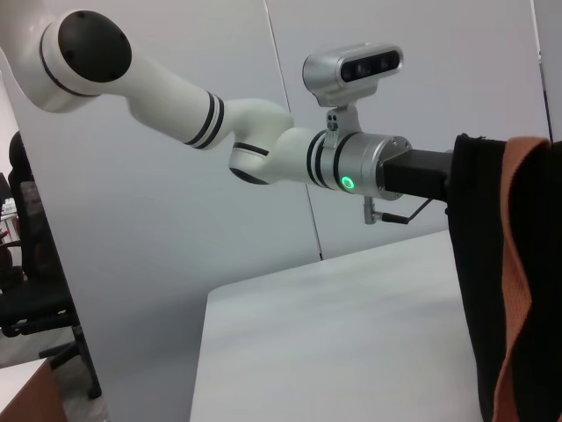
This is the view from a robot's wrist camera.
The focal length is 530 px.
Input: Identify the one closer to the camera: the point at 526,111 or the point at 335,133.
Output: The point at 335,133
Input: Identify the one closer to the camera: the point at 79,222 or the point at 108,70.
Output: The point at 108,70
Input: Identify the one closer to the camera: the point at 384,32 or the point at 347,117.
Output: The point at 347,117
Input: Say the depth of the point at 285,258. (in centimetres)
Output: Approx. 85.3cm
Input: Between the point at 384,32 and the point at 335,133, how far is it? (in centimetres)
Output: Approx. 40.0cm
